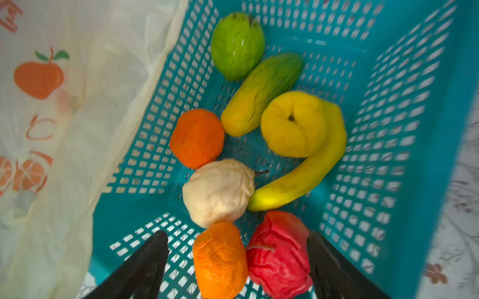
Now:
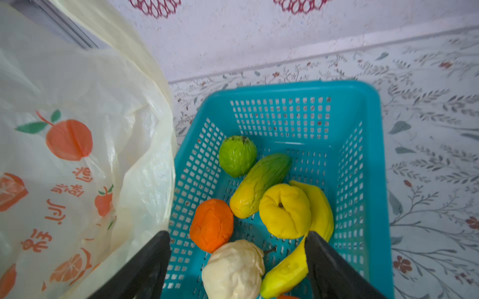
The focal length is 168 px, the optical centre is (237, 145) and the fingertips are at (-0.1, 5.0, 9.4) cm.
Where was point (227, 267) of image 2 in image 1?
[204, 189]
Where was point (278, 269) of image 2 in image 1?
[272, 187]
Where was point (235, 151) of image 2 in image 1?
[236, 37]
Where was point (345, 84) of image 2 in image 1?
out of view
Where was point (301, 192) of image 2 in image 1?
[321, 105]
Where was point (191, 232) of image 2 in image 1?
[172, 144]
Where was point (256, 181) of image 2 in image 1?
[258, 89]
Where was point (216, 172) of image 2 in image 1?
[207, 73]
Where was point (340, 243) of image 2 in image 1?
[347, 166]
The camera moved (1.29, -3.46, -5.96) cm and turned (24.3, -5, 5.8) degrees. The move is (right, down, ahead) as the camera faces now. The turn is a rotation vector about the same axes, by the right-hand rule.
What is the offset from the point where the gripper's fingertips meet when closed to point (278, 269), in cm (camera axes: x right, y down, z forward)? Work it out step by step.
Same point in image 1: (272, 187)
Lens distortion: small
With the camera's turn undone = (272, 187) rotated by (-24.3, 5, -5.8) degrees = (308, 274)
Disparity in x = 308 - 278 = 30 px
Pixels from centre = 308 - 237 = 71 px
Depth = (focal length × move right - pixels from centre × move ahead) / disparity = (168 × 1.29 - 71 × (-5.96)) / 30 = (216.72 - (-423.16)) / 30 = 639.88 / 30 = 21.3 cm
Right of the camera ≈ 5.2 cm
Down from the camera ≈ 14.8 cm
From the fingertips = (right, down, depth) - fingertips = (5.2, 14.8, 21.3) - (-0.1, 5.0, 9.4) = (5.3, 9.8, 11.9) cm
Would the fingertips close on that exact spot? no
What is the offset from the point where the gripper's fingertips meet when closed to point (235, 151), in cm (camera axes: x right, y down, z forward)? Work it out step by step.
Same point in image 1: (236, 37)
Lens distortion: small, but non-square pixels can throw off triangulation
Depth ≈ 27.6 cm
Right of the camera ≈ -0.5 cm
Down from the camera ≈ 0.9 cm
From the fingertips = (right, down, depth) - fingertips = (-0.5, 0.9, 27.6) - (-0.1, 5.0, 9.4) = (-0.4, -4.1, 18.2) cm
Would the fingertips close on that exact spot? no
